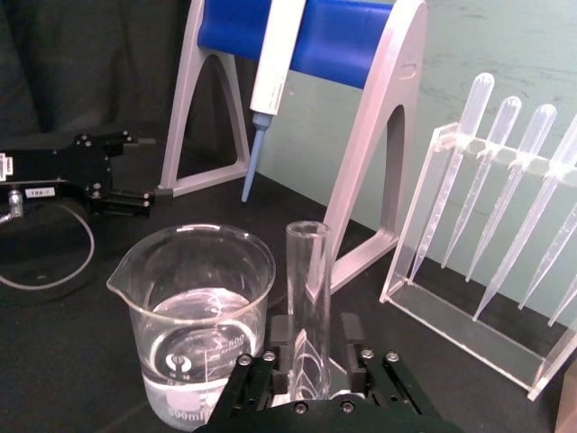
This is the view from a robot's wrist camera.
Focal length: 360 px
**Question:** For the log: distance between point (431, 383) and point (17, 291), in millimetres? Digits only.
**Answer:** 391

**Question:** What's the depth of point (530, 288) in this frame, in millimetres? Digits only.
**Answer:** 289

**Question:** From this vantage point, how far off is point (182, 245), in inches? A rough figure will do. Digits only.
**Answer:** 10

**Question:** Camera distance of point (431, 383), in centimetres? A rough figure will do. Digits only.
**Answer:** 30

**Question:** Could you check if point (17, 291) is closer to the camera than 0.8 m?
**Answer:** Yep.

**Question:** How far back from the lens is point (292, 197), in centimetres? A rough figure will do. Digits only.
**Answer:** 57

